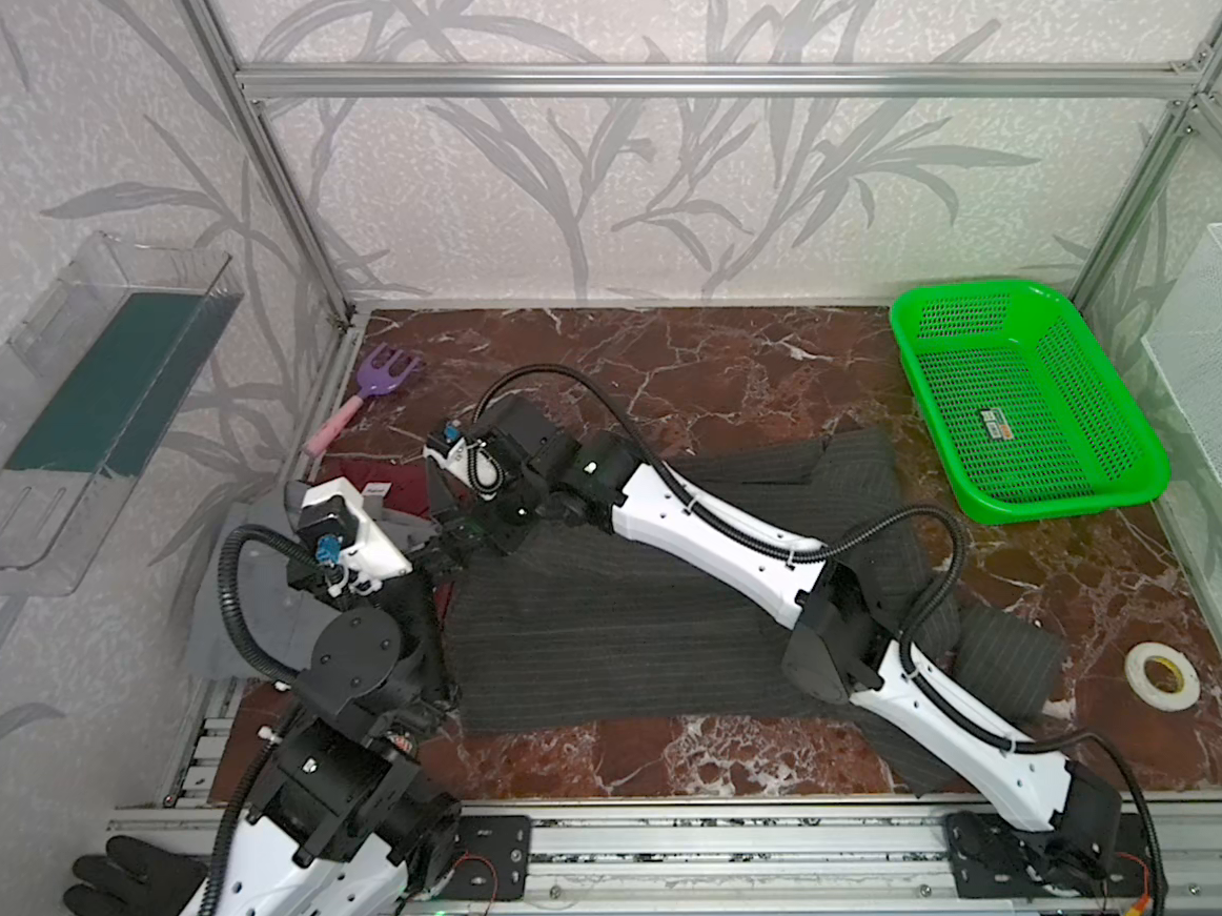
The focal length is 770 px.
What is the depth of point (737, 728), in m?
0.841
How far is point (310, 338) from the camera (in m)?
1.228
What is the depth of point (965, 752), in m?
0.650
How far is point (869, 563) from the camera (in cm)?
64.8
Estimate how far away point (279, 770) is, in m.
0.528
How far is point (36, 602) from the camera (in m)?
0.707
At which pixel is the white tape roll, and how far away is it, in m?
(1142, 653), 0.884 m
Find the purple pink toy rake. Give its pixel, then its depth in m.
(378, 378), 1.147 m
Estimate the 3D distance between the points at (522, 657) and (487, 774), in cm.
12.3
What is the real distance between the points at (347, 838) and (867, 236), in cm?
100.3
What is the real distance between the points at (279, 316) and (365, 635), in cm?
76.3
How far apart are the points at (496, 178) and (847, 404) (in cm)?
60.1
